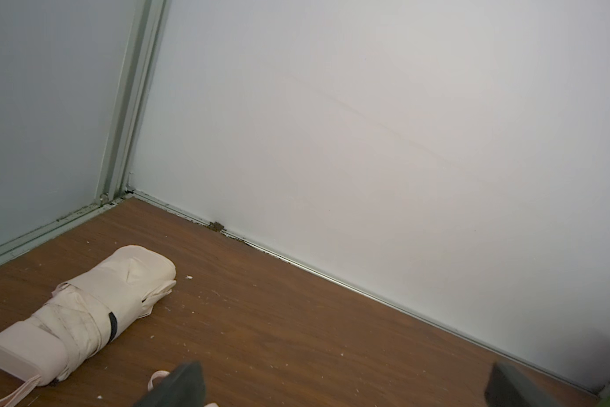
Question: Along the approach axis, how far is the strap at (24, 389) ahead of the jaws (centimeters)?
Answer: approx. 7.2 centimeters

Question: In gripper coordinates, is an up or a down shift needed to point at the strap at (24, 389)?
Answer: down

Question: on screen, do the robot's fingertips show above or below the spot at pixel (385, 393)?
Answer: above

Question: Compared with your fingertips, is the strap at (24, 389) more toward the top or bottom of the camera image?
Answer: bottom

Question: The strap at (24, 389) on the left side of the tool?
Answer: yes

